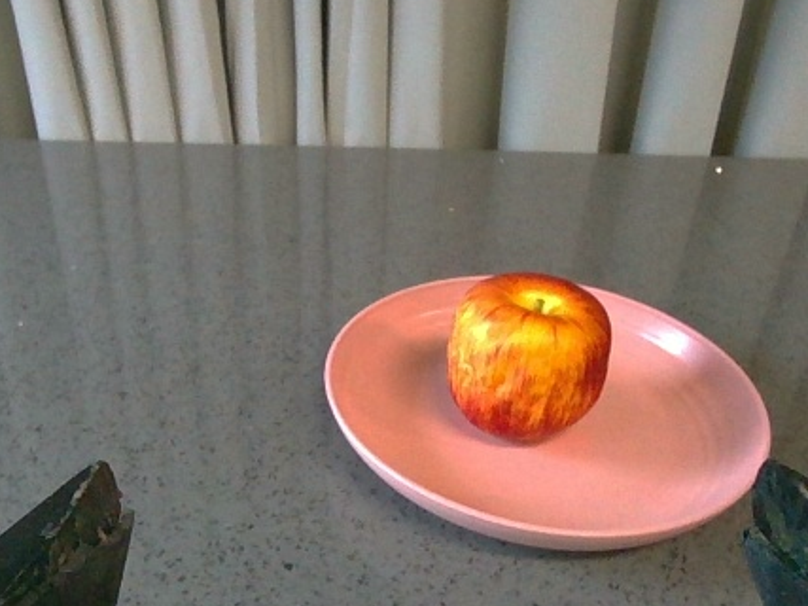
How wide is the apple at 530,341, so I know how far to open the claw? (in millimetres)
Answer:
67 mm
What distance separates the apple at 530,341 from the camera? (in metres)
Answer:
0.303 m
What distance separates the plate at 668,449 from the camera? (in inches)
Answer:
13.1 in
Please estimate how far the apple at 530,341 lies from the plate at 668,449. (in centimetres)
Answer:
8.9 cm
